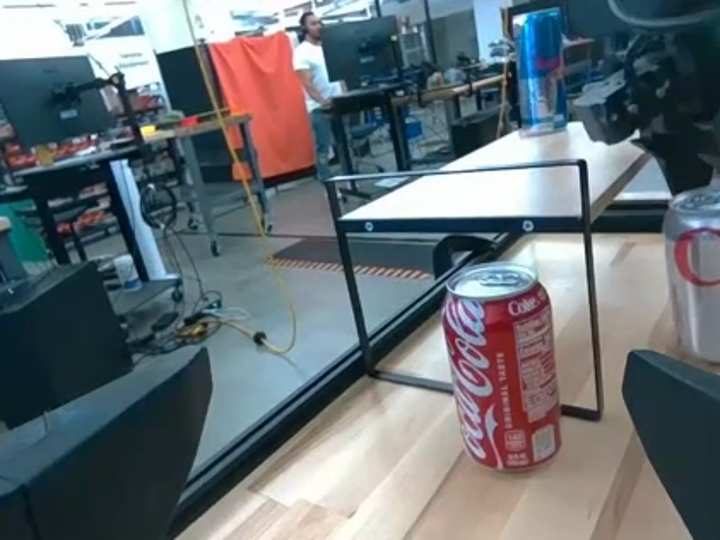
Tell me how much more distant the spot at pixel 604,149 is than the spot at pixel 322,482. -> 12cm
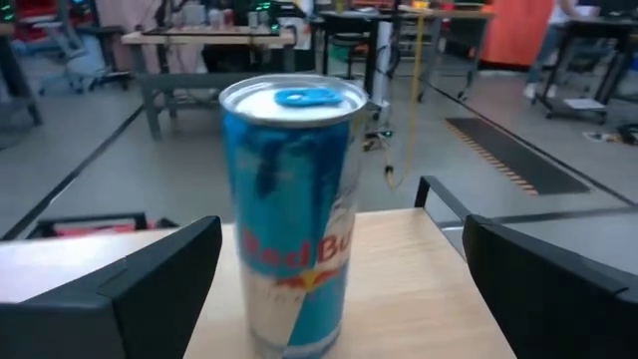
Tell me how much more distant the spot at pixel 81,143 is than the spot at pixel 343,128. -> 259cm
